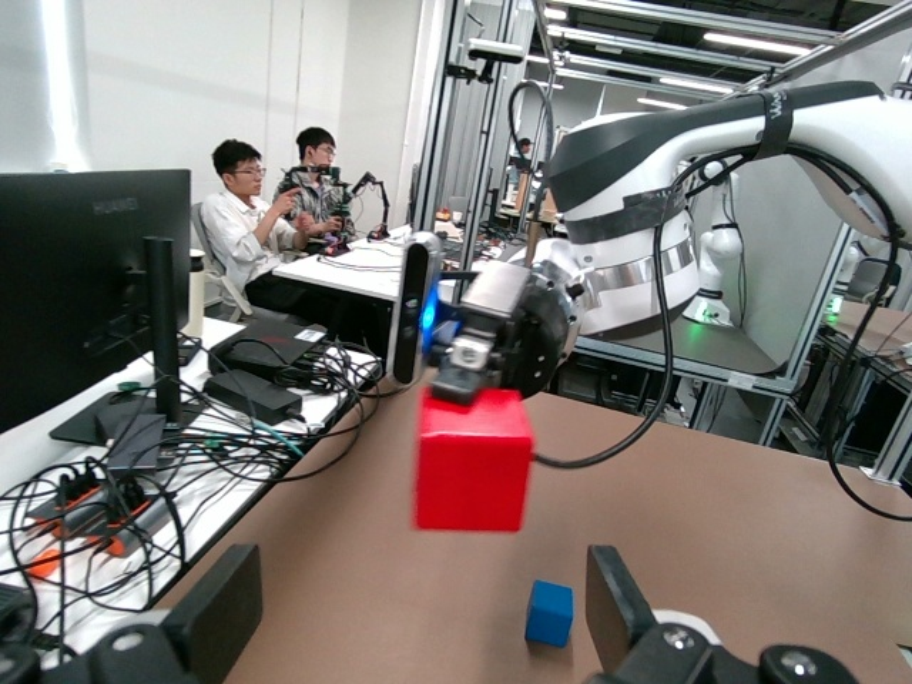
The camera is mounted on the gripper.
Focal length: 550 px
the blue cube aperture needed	52 mm
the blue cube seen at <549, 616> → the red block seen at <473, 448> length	428 mm
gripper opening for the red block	70 mm
